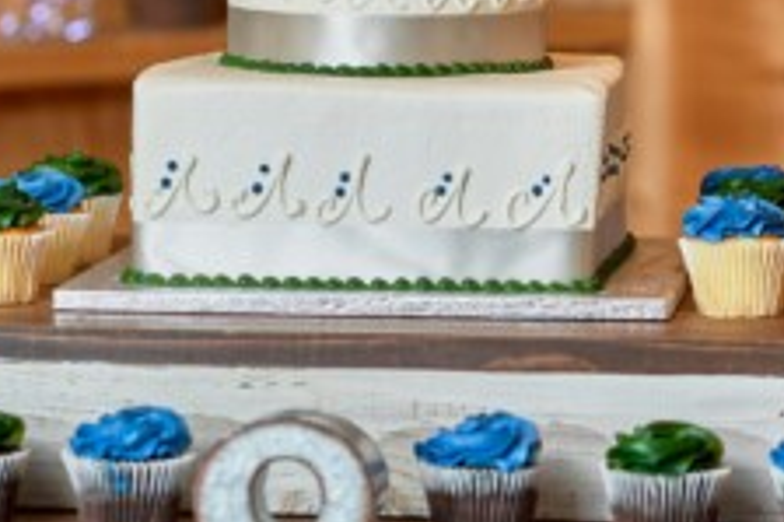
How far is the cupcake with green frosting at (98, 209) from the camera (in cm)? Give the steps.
Opposite edges: (68, 152), (104, 258)
Physical size: about 7.3 cm
Size in pixels = sqrt((104 - 68)^2 + (258 - 152)^2) = 112 px
Focal length: about 3750 px
Depth = focal length * physical size / size in pixels = 3750 * 7.3 / 112 = 244.4 cm
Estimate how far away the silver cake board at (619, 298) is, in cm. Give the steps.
Opposite edges: (63, 282), (684, 282)
Physical size: about 36.5 cm
Size in pixels = 684 - 63 = 621 px
Depth = focal length * physical size / size in pixels = 3750 * 36.5 / 621 = 220.4 cm
